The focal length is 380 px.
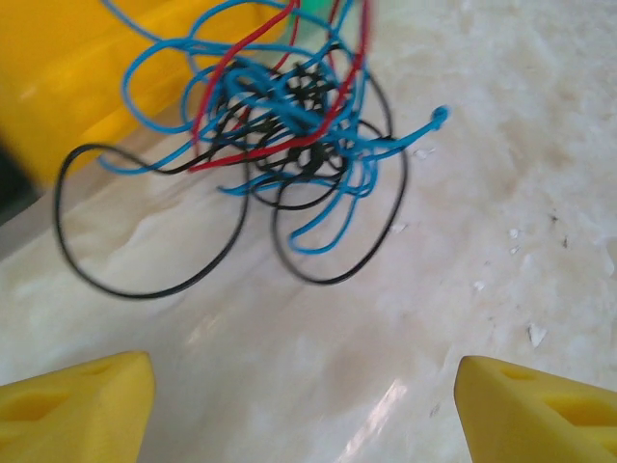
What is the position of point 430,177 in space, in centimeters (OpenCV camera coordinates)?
(7.1, -3.2, 21.0)

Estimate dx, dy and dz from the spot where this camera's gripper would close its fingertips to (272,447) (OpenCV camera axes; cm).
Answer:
(-1.2, 4.3, 4.4)

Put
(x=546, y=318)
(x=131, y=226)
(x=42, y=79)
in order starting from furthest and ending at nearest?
(x=546, y=318) > (x=131, y=226) > (x=42, y=79)

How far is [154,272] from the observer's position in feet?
0.467

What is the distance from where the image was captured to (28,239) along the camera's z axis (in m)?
0.130

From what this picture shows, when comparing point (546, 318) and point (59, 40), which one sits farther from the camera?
point (546, 318)

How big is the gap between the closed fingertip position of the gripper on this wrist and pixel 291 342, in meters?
0.060

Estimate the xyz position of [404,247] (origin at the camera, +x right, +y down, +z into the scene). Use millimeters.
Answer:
(51, 6, 188)

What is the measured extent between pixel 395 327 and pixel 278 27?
0.464ft

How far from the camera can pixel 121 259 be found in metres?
0.139

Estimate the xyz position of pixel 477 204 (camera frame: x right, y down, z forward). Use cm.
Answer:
(10.1, -1.7, 21.7)

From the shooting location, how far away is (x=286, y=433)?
0.463ft

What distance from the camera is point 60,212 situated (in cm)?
13.7

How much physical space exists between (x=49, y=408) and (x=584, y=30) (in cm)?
46.1

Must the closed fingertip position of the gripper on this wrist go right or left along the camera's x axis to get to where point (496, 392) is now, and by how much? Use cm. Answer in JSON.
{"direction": "right", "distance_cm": 3.8}

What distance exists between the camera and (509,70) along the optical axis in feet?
0.898

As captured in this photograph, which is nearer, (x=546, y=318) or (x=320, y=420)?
(x=320, y=420)

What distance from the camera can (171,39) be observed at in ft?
0.414

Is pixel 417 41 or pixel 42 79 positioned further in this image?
pixel 417 41

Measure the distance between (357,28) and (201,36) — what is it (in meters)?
0.125

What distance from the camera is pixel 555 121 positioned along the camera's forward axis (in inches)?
10.82

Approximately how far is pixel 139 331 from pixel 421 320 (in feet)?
0.402

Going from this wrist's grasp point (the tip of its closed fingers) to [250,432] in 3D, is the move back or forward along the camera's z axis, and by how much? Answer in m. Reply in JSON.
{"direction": "forward", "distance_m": 0.043}

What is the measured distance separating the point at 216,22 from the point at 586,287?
249 mm

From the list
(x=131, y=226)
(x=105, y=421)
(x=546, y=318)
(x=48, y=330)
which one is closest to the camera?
(x=105, y=421)

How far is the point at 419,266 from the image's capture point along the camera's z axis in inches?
7.39
